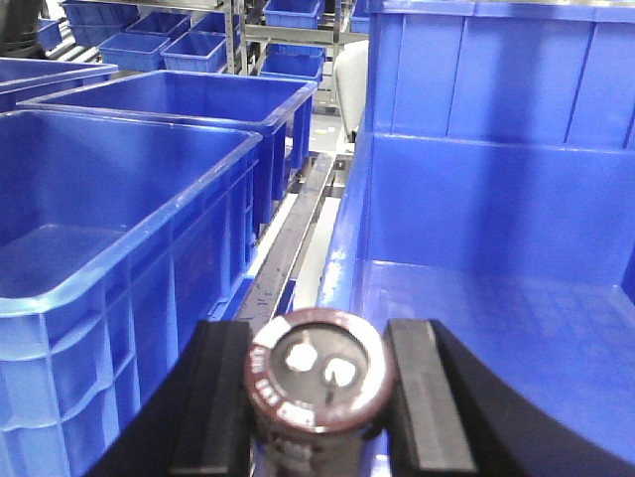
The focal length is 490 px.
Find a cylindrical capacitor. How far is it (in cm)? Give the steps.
Pixel: (318, 367)
Endpoints: (247, 392), (390, 392)
Size in pixels = 390 - 247 = 143 px
Actual size ≈ 2.5 cm
Distance = focal length × actual size / size in pixels = 490 × 2.5 / 143 = 8.6 cm
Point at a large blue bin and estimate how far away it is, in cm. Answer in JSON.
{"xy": [126, 214], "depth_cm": 65.2}
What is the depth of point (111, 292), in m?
0.284
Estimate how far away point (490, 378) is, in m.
0.087
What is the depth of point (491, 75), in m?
0.524
